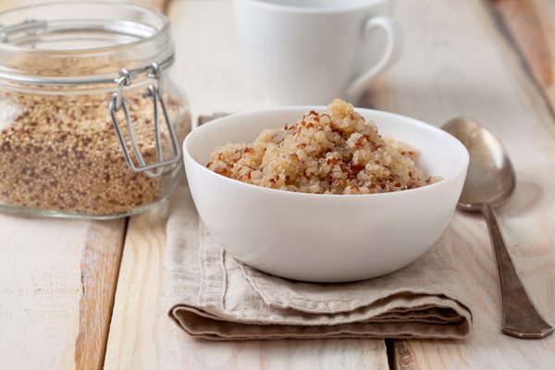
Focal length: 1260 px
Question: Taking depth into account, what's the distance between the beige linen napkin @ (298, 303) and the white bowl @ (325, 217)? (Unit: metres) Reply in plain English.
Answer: Straight line: 0.042 metres.

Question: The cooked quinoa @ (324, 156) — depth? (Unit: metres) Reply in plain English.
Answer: 0.600 metres, roughly.

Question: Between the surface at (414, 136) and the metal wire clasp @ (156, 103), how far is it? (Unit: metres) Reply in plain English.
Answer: Estimated: 0.140 metres.

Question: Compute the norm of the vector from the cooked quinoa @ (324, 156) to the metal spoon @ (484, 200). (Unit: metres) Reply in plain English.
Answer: Just about 0.146 metres.

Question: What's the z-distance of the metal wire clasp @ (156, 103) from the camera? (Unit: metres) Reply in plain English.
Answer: I'd estimate 0.686 metres.

